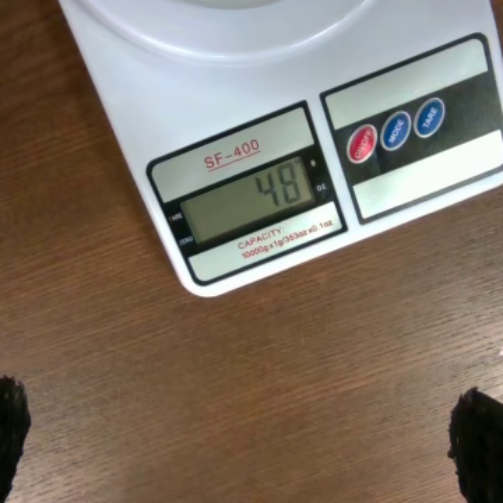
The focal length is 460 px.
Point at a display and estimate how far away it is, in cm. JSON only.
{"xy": [267, 193], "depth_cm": 18.5}
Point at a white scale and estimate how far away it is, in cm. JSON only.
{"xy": [310, 113], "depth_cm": 17.8}
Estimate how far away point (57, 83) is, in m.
0.20
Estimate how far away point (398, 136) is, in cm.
18.3
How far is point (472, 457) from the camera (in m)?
0.09
